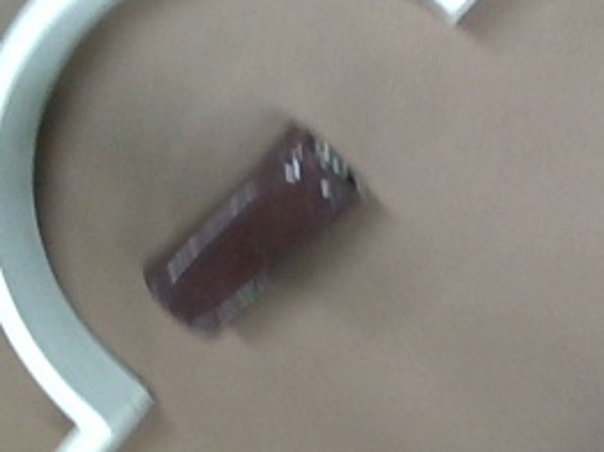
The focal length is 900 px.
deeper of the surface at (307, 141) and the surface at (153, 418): the surface at (153, 418)
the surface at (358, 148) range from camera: 265 millimeters
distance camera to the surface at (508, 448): 272 millimeters
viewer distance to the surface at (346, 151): 266 millimeters
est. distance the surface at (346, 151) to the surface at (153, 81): 61 millimeters
